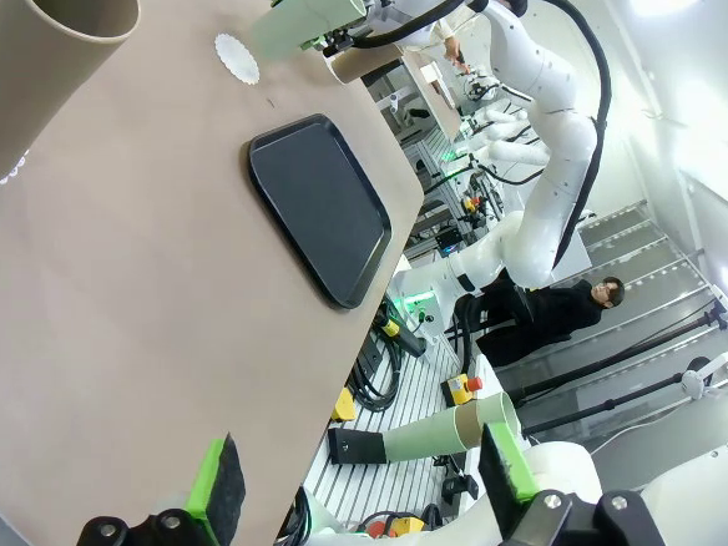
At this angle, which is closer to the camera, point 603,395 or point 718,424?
point 718,424

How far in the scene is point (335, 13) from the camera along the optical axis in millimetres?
546

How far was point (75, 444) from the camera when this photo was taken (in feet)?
0.772

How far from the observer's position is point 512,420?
29.51 inches

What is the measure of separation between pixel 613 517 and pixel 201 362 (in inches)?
13.43

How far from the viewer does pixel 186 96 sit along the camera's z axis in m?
0.473

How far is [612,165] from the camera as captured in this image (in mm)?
4819

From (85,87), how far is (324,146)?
17.85 inches

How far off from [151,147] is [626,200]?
19.231 ft

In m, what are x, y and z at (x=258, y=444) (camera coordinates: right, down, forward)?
(-0.095, 0.153, 0.378)

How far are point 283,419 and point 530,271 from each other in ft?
2.479

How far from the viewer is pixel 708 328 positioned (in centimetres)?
298.9

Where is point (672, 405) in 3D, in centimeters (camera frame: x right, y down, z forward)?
(226.2, 96.1, 265.9)

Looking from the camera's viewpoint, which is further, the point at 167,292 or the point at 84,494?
the point at 167,292

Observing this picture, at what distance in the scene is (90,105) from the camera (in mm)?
341

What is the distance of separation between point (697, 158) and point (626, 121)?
4.893 ft

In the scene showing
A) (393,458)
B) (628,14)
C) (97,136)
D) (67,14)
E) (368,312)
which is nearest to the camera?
(67,14)

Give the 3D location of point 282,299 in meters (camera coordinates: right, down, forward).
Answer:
(-0.091, 0.030, 0.494)

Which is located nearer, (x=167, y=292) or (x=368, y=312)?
(x=167, y=292)

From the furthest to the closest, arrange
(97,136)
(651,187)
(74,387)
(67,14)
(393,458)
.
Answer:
(651,187) → (393,458) → (97,136) → (74,387) → (67,14)

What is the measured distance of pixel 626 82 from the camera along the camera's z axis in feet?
13.022

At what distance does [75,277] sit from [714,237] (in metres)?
4.638

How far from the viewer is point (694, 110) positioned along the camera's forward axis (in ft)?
9.461
